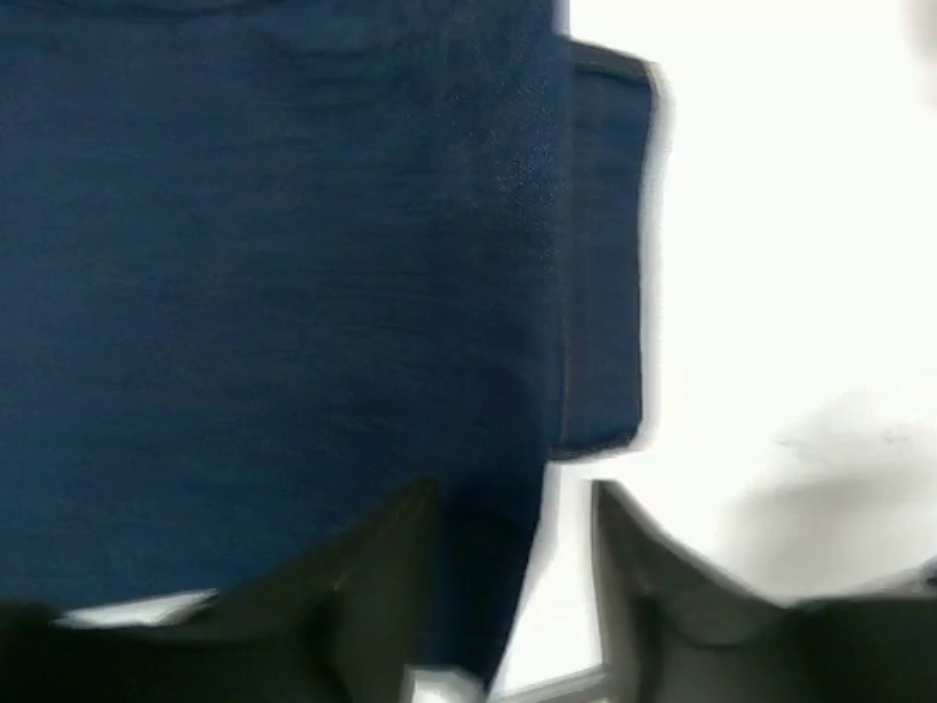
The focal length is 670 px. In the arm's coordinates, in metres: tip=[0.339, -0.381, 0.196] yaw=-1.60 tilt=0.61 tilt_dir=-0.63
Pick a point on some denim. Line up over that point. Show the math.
Denim: at (257, 257)
Where the gripper would land: (392, 327)
Error right in the picture ≈ -0.049 m
Error up in the picture ≈ 0.032 m
Picture right, in the arm's axes = (cos(yaw), sin(yaw)) = (cos(-1.60), sin(-1.60)) = (-0.029, -1.000)
Picture up, in the arm's axes = (-sin(yaw), cos(yaw)) = (1.000, -0.029)
Move = error right × picture right + error up × picture up = -0.049 × (-0.029, -1.000) + 0.032 × (1.000, -0.029) = (0.033, 0.048) m
Goal = tip + move = (0.339, -0.381) + (0.033, 0.048) = (0.372, -0.333) m
Length of the move = √(0.033² + 0.048²) = 0.058 m
Lined up already (within 0.02 m)? 0.058 ≥ 0.02, so no
